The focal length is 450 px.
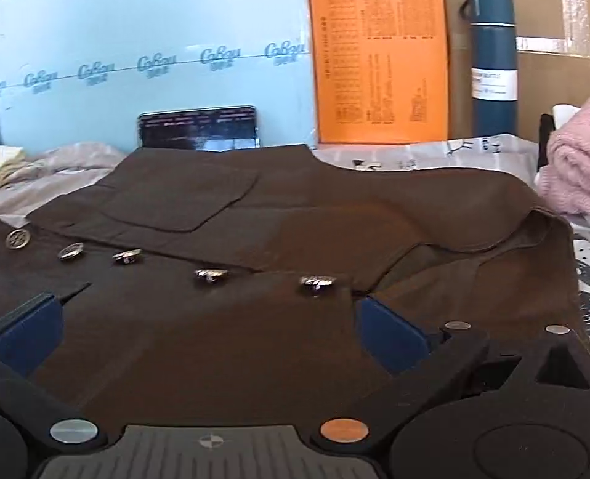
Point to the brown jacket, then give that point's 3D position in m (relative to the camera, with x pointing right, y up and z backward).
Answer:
(285, 234), at (-0.007, 0.004, -0.317)

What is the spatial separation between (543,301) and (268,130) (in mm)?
450

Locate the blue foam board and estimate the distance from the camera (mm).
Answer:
(149, 55), 546 mm

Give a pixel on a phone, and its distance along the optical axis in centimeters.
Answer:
(198,128), 57.6 centimeters

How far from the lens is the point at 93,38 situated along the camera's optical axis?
528 millimetres

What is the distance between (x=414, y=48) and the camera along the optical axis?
587 mm

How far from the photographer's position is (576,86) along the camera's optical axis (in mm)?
549

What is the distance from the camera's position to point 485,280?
0.835 ft

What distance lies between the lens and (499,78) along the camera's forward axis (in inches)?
20.27

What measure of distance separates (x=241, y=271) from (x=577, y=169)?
0.897 ft

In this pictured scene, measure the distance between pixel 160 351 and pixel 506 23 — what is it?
0.536 m

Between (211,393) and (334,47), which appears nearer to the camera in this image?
(211,393)

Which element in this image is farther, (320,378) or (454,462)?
(320,378)

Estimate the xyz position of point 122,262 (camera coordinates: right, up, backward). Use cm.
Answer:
(-11.1, -1.6, -28.6)

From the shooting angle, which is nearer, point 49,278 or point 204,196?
point 49,278

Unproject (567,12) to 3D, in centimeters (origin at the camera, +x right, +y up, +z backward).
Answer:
(40.1, 29.3, -50.6)

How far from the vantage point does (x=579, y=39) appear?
0.518 metres

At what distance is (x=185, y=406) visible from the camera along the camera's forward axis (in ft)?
0.570

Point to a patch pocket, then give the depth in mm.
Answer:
(185,201), 382 mm

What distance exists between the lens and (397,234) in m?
0.310

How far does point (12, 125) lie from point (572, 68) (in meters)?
0.819
